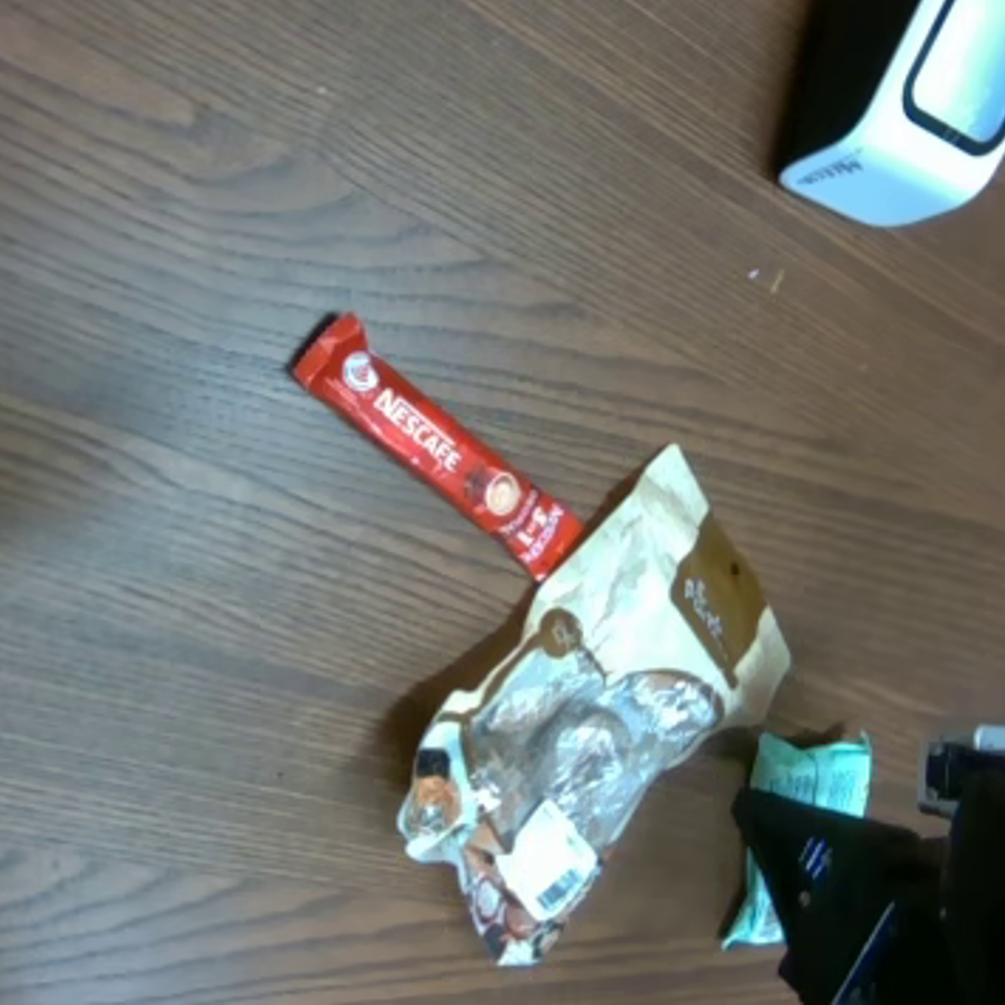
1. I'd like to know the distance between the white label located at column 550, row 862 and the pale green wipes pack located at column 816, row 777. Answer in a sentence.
I get 17.2 cm.
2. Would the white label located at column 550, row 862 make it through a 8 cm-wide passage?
Yes.
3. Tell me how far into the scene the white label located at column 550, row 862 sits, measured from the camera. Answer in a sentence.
It's roughly 41.7 cm from the lens.
